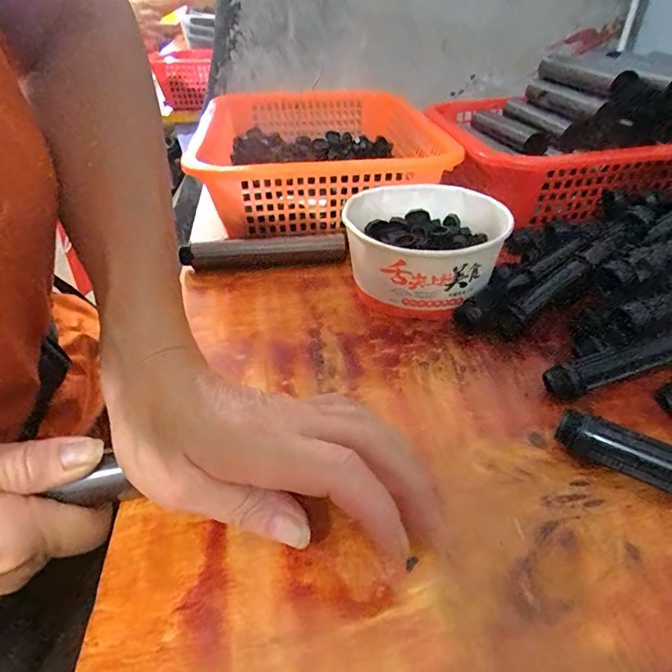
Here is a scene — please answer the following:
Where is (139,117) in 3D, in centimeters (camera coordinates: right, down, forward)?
(-11.2, -12.4, 26.3)

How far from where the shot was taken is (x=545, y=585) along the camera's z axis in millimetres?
198

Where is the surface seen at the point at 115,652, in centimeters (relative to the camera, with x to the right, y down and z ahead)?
(-8.7, 12.5, 18.2)

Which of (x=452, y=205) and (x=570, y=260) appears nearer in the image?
(x=570, y=260)

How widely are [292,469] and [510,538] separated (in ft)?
0.368

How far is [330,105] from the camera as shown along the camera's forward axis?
2.146ft

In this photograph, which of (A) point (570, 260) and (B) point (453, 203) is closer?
(A) point (570, 260)

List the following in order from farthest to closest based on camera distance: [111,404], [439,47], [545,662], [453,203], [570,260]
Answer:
[439,47] > [453,203] > [570,260] > [111,404] > [545,662]

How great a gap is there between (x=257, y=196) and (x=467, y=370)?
0.774 feet

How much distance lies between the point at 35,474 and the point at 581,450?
0.268 meters

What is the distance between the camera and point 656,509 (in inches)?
8.83

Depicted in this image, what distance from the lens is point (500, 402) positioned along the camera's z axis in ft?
0.941

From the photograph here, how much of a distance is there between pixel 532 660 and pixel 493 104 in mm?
562

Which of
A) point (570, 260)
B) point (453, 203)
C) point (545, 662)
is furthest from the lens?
point (453, 203)

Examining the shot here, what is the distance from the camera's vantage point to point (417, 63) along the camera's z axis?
747mm

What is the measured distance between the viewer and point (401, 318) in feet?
1.159

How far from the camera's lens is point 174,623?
0.624 ft

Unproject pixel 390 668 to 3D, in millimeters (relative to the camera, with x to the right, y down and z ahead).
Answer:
(21, 127, 177)

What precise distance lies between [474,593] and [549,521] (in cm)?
5.4

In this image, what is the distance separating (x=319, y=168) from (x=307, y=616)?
0.326 meters

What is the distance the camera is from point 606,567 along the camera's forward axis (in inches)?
8.04

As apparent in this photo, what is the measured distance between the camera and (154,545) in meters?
0.217
